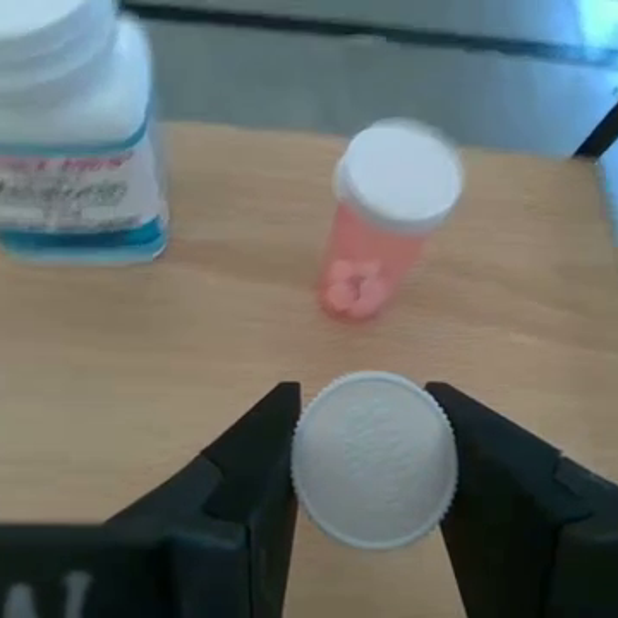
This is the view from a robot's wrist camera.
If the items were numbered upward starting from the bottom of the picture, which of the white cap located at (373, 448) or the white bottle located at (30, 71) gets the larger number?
the white bottle
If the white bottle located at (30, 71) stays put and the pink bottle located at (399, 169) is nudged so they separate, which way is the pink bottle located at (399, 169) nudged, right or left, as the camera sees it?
right
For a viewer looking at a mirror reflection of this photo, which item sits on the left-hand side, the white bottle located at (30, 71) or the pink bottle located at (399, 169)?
the pink bottle
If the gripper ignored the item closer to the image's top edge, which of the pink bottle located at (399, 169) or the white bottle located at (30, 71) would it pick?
the pink bottle
